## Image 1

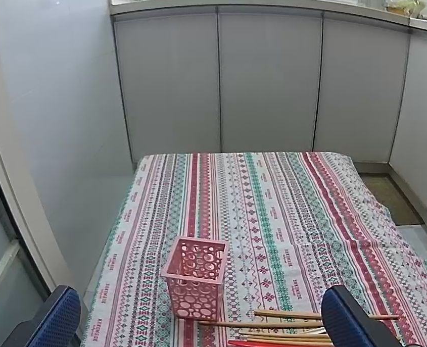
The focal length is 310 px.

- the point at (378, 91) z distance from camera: 118 cm.
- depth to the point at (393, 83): 115 cm.
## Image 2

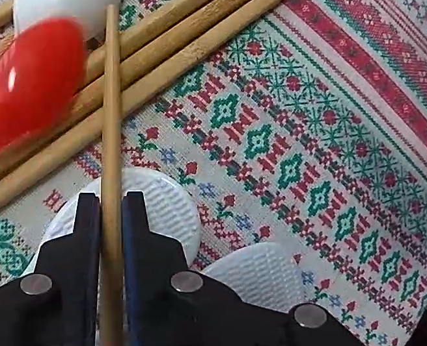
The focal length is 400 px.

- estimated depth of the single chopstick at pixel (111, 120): 13 cm.
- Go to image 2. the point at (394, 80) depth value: 19 cm.
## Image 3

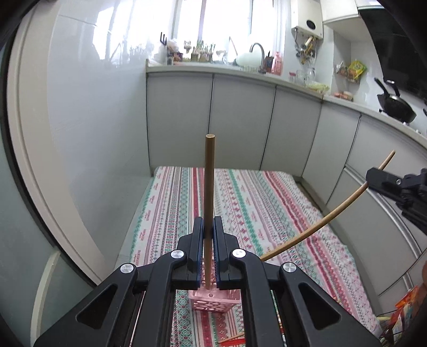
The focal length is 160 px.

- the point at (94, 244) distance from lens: 28 cm.
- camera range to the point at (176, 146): 107 cm.
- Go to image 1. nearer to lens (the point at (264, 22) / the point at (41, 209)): The point at (41, 209).
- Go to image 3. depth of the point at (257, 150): 111 cm.
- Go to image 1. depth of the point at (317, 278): 49 cm.
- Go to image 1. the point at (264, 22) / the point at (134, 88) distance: 58 cm.
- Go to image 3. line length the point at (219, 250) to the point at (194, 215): 40 cm.
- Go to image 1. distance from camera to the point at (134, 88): 122 cm.
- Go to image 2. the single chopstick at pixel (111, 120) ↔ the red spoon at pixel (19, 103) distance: 3 cm.
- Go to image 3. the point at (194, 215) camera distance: 47 cm.
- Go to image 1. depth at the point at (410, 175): 116 cm.
